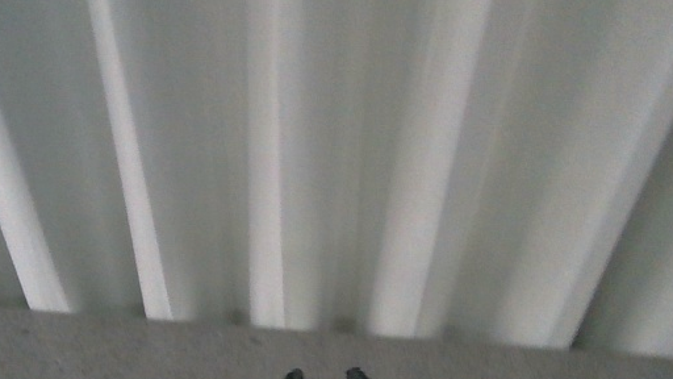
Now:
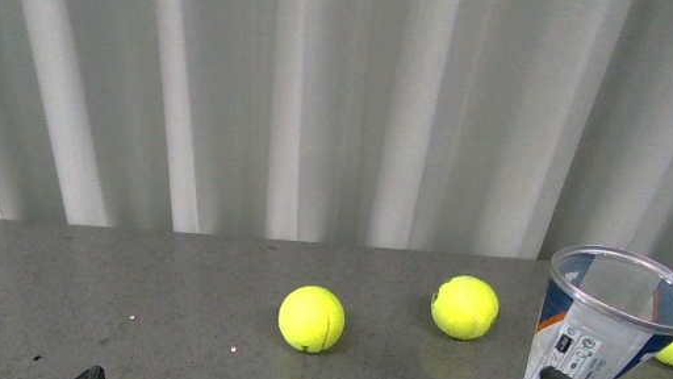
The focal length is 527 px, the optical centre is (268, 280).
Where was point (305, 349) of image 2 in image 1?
out of view
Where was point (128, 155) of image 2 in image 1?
[88, 236]
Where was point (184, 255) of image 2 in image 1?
[153, 356]
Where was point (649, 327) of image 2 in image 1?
out of view
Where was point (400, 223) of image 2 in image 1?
[405, 312]
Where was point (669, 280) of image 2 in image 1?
out of view
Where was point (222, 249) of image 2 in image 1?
[198, 344]
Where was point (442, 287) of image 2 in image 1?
out of view
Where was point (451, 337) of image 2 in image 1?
out of view
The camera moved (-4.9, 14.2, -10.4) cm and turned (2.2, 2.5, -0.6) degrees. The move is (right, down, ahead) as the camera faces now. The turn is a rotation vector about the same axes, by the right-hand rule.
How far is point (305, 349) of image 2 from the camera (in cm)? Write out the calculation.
Same point in image 1: out of view, so can't triangulate
Estimated depth ≈ 52.4 cm
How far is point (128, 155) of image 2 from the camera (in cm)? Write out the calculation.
Same point in image 1: (88, 236)
Lens distortion: small
Without the rotation = (88, 236) rotated by (-2.2, -2.5, 0.6) degrees = (63, 254)
Shift in y = 254 - 155 = 99 px
Pixels from centre = 254 - 280 = -26 px
Depth = (focal length × move down - pixels from centre × move ahead) / shift = (527 × 14.2 - (-26) × (-10.4)) / 99 = (7483.4 - 270.4) / 99 = 7213 / 99 = 72.9 cm
